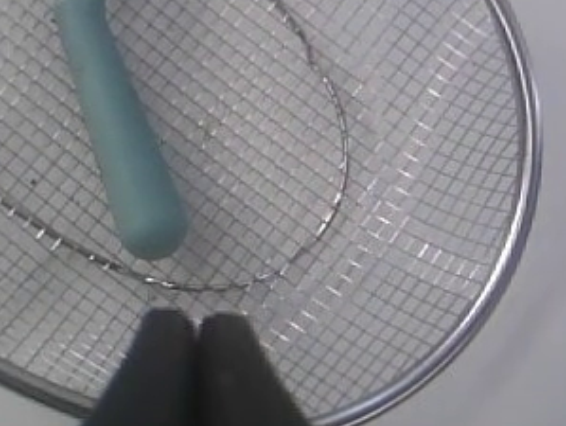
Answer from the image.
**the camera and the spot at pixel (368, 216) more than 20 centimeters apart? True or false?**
true

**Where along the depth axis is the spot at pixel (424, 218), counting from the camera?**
34.6 centimeters

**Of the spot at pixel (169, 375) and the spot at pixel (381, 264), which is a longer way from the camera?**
the spot at pixel (381, 264)

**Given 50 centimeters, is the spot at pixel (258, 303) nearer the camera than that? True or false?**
true

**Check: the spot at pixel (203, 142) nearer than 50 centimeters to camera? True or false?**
true

